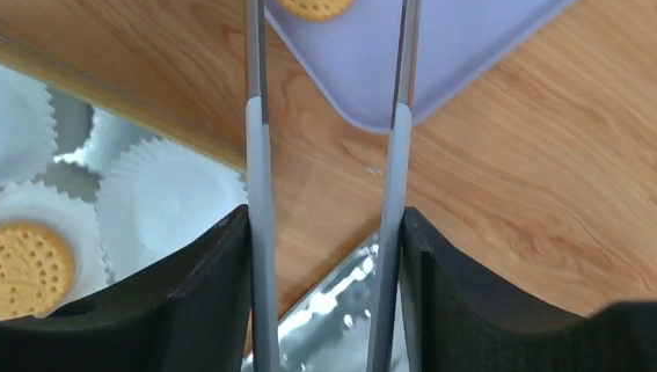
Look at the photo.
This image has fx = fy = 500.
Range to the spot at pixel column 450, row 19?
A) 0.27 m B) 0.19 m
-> A
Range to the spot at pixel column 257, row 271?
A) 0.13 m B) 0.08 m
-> A
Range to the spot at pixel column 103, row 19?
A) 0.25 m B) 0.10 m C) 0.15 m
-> A
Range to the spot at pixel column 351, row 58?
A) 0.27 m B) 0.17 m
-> A
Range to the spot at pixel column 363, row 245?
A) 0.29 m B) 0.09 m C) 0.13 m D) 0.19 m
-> A
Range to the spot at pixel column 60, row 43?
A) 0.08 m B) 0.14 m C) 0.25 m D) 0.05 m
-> C
